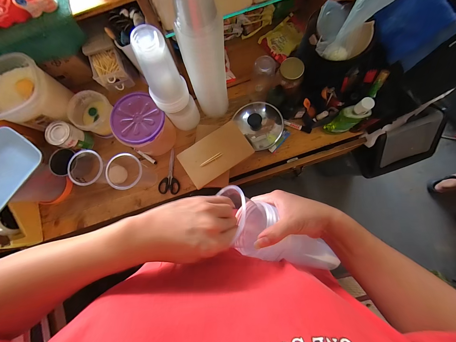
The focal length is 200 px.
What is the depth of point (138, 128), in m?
0.53
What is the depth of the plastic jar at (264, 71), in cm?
61.0
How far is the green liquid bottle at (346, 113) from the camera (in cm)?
55.3
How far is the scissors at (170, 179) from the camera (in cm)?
64.2
